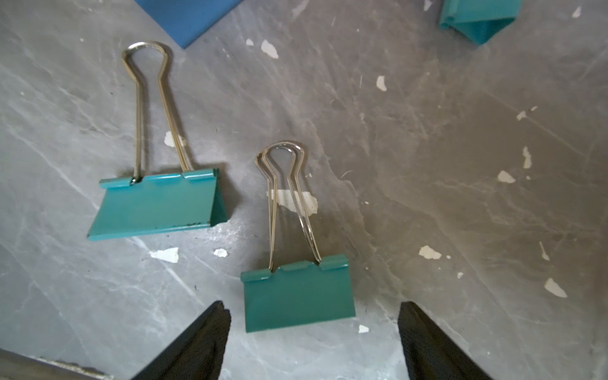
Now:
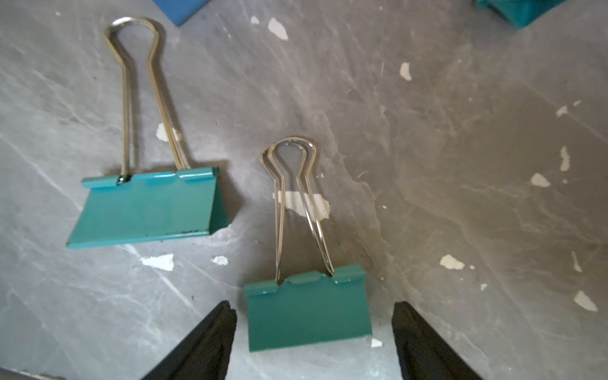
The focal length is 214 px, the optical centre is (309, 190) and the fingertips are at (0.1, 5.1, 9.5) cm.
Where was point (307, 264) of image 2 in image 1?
[298, 254]
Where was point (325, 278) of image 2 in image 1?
[313, 266]
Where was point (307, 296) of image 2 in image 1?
[297, 282]
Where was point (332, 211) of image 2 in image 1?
[320, 207]
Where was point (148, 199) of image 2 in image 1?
[157, 197]
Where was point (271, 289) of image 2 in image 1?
[266, 276]
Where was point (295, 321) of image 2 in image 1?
[286, 304]
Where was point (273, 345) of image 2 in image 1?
[267, 326]
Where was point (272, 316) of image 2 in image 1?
[267, 300]
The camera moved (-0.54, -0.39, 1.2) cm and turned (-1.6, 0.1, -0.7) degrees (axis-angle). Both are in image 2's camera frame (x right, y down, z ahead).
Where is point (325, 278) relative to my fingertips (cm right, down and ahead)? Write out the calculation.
In image 1: (313, 266)
Lens distortion: small
With the camera's turn undone = (313, 266) rotated by (1.6, -0.1, 0.7) degrees = (312, 259)
Shift in y = 259 − 278 = -19 px
Pixels from centre = 259 − 190 = 69 px
Depth = (focal length × move down − pixels from centre × move ahead) / shift = (214 × (-0.39) − 69 × 1.2) / (-19) = (-83.46 − 82.8) / (-19) = -166.26 / (-19) = 8.8 cm
Right of the camera ≈ 0.6 cm
Down from the camera ≈ 3.3 cm
Offset = (right, down, depth) − fingertips = (0.6, 3.3, 8.8) − (0.1, 5.1, 9.5) = (0.5, -1.8, -0.7) cm
If I closed now, would that point be between the fingertips? no
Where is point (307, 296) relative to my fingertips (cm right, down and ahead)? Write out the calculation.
In image 1: (297, 282)
Lens distortion: small
With the camera's turn undone = (297, 282) rotated by (1.6, -0.1, 0.7) degrees = (296, 275)
Shift in y = 275 − 296 = -21 px
Pixels from centre = 275 − 190 = 85 px
Depth = (focal length × move down − pixels from centre × move ahead) / shift = (214 × (-0.39) − 85 × 1.2) / (-21) = (-83.46 − 102) / (-21) = -185.46 / (-21) = 8.8 cm
Right of the camera ≈ -0.1 cm
Down from the camera ≈ 4.1 cm
Offset = (right, down, depth) − fingertips = (-0.1, 4.1, 8.8) − (0.1, 5.1, 9.5) = (-0.2, -1.0, -0.7) cm
If I closed now, would that point be between the fingertips? maybe
